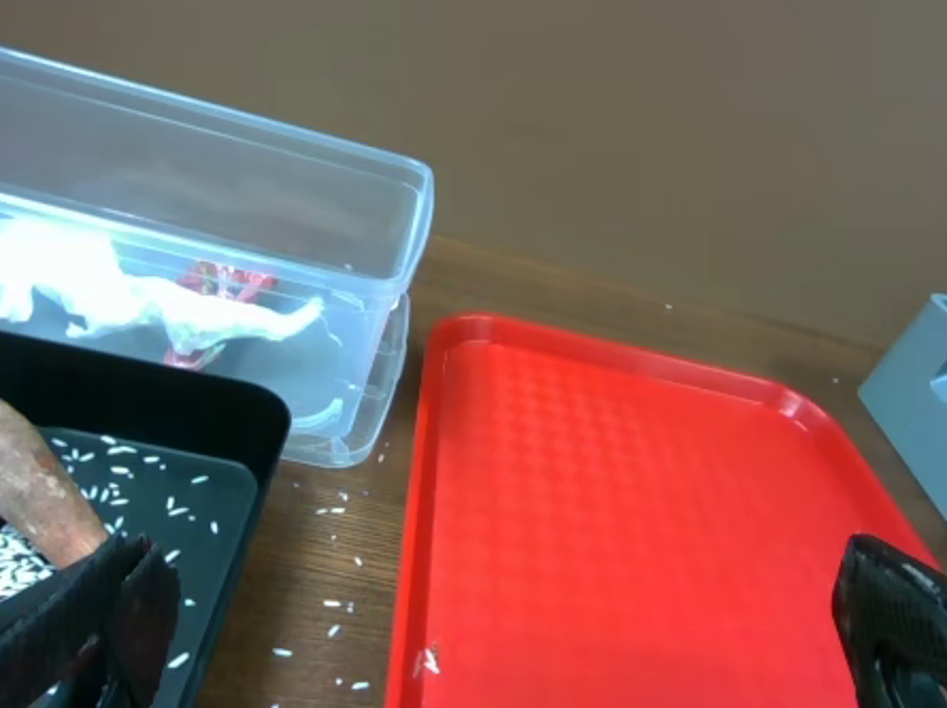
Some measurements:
[INFO] jaw tip to the red tray at column 643, row 492 distance (cm): 31
